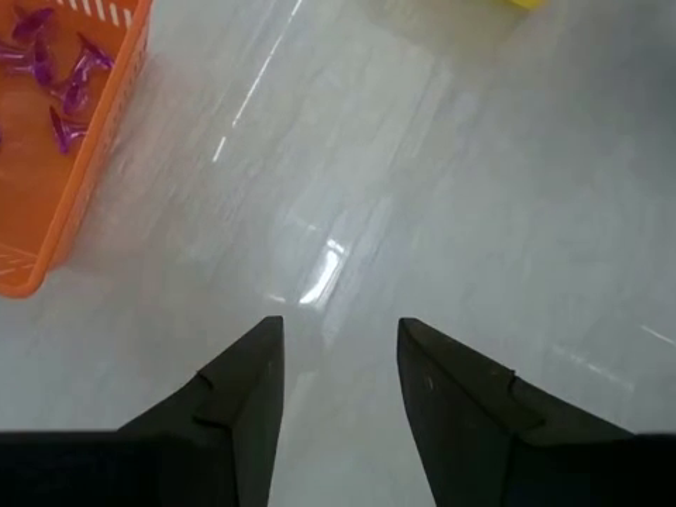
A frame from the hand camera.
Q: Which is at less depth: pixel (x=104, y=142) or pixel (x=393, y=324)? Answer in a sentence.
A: Between pixel (x=104, y=142) and pixel (x=393, y=324), the one that comes first in depth is pixel (x=104, y=142).
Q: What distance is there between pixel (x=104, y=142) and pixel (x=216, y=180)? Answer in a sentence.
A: Measured point to point, pixel (x=104, y=142) and pixel (x=216, y=180) are 5.8 centimeters apart.
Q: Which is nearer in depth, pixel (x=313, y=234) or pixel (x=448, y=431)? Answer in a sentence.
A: Between pixel (x=313, y=234) and pixel (x=448, y=431), the lens is nearest to pixel (x=448, y=431).
